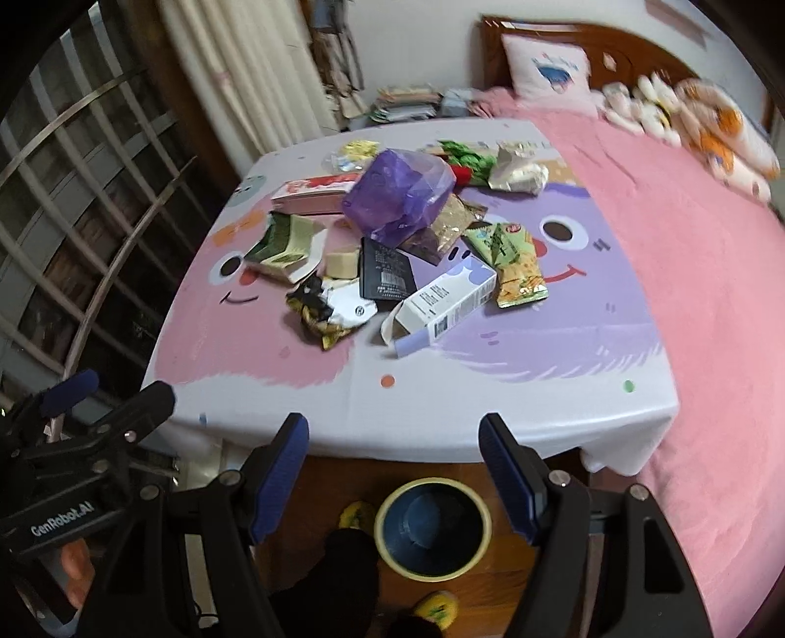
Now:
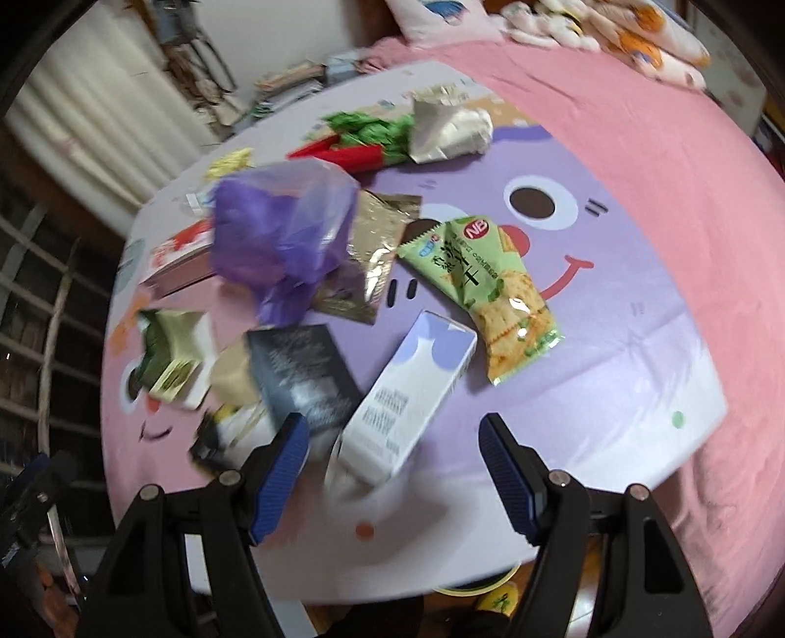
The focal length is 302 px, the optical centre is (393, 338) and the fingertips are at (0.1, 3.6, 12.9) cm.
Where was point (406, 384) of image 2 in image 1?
[450, 285]
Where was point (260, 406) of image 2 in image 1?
[356, 278]
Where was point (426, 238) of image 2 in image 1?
[482, 229]
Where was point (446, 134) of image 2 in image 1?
[515, 175]
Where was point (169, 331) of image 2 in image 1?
[291, 231]
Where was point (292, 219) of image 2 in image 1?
[416, 183]
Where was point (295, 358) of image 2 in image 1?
[387, 260]
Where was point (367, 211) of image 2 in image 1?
[452, 206]
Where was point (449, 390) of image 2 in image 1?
[473, 295]
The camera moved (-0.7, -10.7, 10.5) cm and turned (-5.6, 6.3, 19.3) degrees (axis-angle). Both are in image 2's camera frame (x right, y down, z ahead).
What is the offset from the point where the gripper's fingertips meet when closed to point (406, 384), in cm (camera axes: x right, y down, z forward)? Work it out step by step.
Same point in image 1: (450, 285)
Lens distortion: small
Corrected for the turn = (450, 285) rotated by (5.6, -6.3, -19.3) degrees = (392, 245)
Shift in y = 245 − 384 = -139 px
Pixels from centre = 245 − 338 = -93 px
Depth = (focal length × move down − pixels from centre × move ahead) / shift = (302 × (-10.7) − (-93) × 10.5) / (-139) = (-3231.4 − (-976.5)) / (-139) = -2254.9 / (-139) = 16.2 cm
Right of the camera = (x − centre x) × depth / focal length = (406 − 393) × 16.2 / 302 = 0.7 cm
Down from the camera = (y − centre y) × depth / focal length = (384 − 338) × 16.2 / 302 = 2.5 cm
Offset = (right, down, depth) − fingertips = (0.7, 2.5, 16.2) − (0.1, 3.6, 12.9) = (0.6, -1.1, 3.3) cm
Is that point where the fingertips would close? no
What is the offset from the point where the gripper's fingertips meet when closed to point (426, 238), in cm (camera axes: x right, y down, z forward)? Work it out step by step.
Same point in image 1: (482, 229)
Lens distortion: too large to triangulate
Estimated depth ≈ 21.3 cm
Right of the camera ≈ 2.4 cm
Down from the camera ≈ -7.3 cm
Offset = (right, down, depth) − fingertips = (2.4, -7.3, 21.3) − (0.1, 3.6, 12.9) = (2.3, -10.9, 8.4) cm
Is that point where the fingertips would close? no
